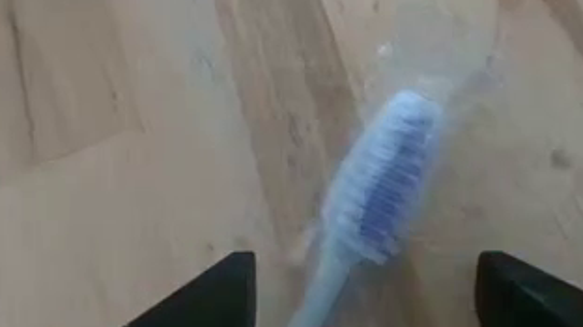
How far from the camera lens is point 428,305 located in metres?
0.112

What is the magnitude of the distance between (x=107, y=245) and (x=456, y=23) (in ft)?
0.286

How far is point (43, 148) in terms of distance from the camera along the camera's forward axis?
0.140m

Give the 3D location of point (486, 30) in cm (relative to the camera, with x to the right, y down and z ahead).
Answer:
(3.9, -2.7, 12.1)

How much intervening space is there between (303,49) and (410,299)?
0.056 metres

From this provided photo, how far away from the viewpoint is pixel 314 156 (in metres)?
0.124

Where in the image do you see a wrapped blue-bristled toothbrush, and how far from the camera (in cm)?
[365, 200], 11.5 cm

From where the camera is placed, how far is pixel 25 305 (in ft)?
0.435

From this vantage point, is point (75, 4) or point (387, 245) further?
point (75, 4)

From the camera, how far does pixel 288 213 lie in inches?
4.82

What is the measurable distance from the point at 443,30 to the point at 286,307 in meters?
0.064

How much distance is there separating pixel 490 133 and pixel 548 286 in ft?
0.124

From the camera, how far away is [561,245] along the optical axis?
109 millimetres

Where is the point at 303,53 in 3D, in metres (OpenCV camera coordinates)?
(0.003, -0.024, 0.129)

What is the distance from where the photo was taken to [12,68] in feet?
0.483

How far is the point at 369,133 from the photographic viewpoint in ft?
0.397

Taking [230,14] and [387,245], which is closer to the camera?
[387,245]
